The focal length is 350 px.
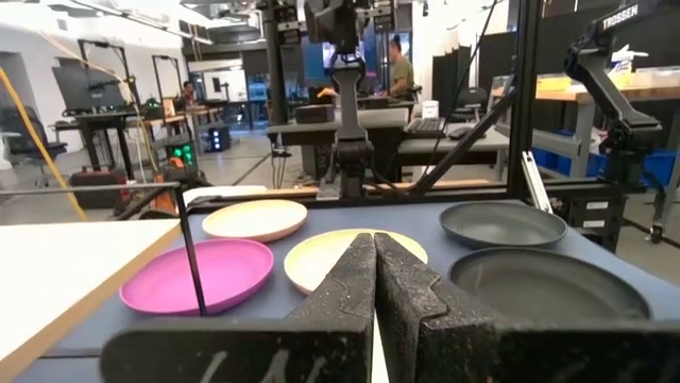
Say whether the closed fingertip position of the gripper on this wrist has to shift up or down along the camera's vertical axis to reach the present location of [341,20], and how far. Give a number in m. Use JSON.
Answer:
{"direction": "up", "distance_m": 0.263}

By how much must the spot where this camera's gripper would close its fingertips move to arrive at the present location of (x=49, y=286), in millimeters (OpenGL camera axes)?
(-185, -35, -93)

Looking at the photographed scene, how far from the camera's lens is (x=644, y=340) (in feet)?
0.112

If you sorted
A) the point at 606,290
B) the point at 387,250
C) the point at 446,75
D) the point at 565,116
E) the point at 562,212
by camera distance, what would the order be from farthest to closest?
1. the point at 446,75
2. the point at 565,116
3. the point at 562,212
4. the point at 606,290
5. the point at 387,250

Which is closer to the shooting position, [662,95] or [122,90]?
[662,95]

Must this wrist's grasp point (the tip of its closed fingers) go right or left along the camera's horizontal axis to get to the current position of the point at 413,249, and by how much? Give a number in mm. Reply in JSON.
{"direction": "right", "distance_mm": 93}

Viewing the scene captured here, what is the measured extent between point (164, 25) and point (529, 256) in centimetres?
579.9

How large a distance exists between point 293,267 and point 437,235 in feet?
0.844

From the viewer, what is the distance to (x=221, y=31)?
5.150 meters

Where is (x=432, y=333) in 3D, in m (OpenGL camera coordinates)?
(0.014, -0.022, -0.055)

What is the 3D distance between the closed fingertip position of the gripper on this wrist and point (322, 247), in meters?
0.438

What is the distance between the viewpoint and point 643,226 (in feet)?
8.223

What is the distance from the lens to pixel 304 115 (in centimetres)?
115.7

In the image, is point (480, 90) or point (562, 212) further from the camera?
point (480, 90)

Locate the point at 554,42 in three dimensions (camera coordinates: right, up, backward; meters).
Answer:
(1.789, 1.297, -2.883)

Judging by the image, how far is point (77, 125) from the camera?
3.539m

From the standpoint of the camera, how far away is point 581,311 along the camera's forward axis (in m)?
0.368

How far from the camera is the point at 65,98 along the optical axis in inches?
136.59

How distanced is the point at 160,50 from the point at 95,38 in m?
0.806

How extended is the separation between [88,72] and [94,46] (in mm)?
930

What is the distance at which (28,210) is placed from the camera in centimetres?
342.1

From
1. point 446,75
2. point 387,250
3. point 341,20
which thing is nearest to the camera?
point 387,250

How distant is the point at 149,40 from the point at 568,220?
5710 mm

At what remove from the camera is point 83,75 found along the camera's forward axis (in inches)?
139.14

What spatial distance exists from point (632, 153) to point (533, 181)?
23.7cm

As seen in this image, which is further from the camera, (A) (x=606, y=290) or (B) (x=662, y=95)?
(B) (x=662, y=95)

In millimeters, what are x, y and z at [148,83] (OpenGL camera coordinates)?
(-2789, 1602, -4893)
